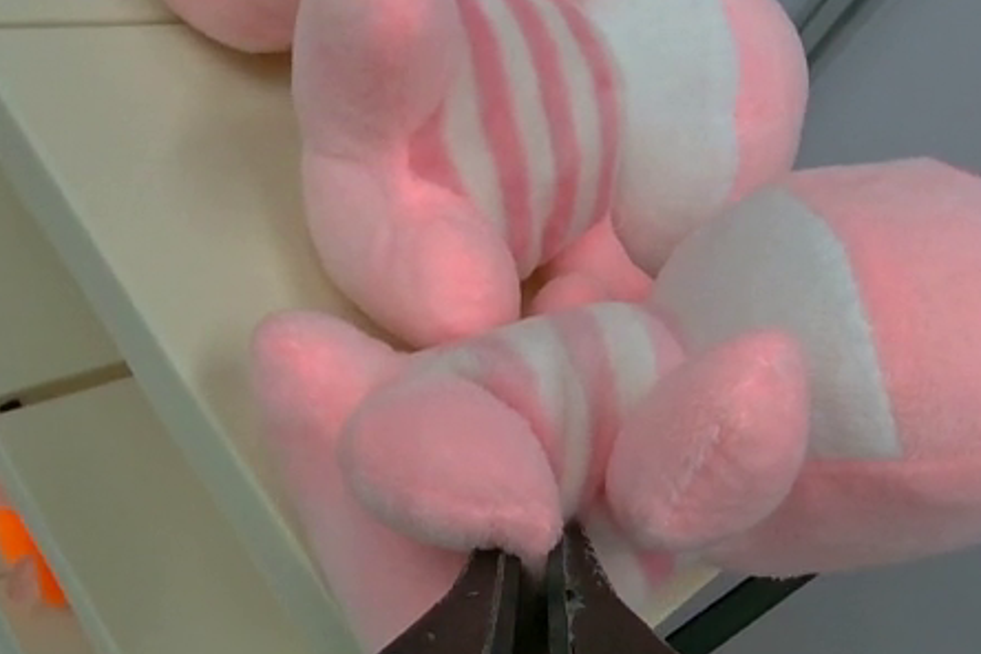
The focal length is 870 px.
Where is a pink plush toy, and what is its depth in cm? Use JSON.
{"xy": [876, 370], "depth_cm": 14.6}
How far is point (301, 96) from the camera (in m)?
0.19
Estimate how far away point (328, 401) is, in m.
0.16
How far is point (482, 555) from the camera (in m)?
0.12
